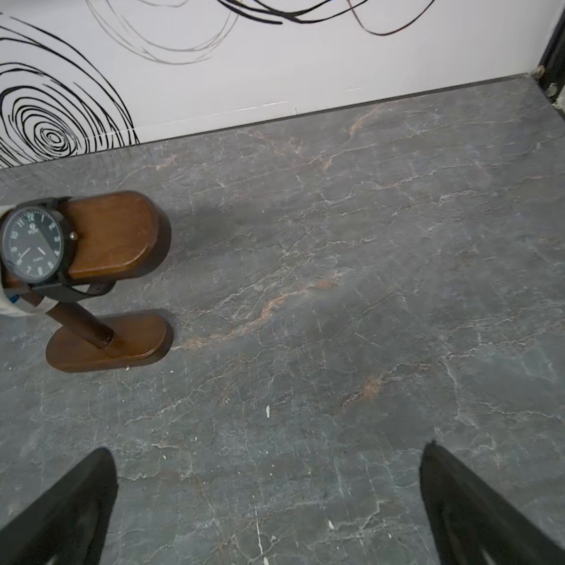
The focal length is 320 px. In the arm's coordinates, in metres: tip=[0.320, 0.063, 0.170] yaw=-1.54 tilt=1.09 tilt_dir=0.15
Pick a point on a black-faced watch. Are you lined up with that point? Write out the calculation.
Black-faced watch: pixel (32, 243)
Where the gripper would land if lowered vertically: (319, 495)
Offset right in the picture ≈ -0.133 m
Offset up in the picture ≈ 0.099 m
Picture right, in the arm's axes = (cos(yaw), sin(yaw)) = (cos(-1.54), sin(-1.54)) = (0.031, -1.000)
Picture up, in the arm's axes = (-sin(yaw), cos(yaw)) = (1.000, 0.031)
Move = offset right × picture right + offset up × picture up = -0.133 × (0.031, -1.000) + 0.099 × (1.000, 0.031) = (0.095, 0.136) m
Target = tip + move = (0.320, 0.063) + (0.095, 0.136) = (0.415, 0.199) m
Length of the move = √(0.095² + 0.136²) = 0.166 m
Lined up (within 0.02 m)? 0.166 ≥ 0.02, so no
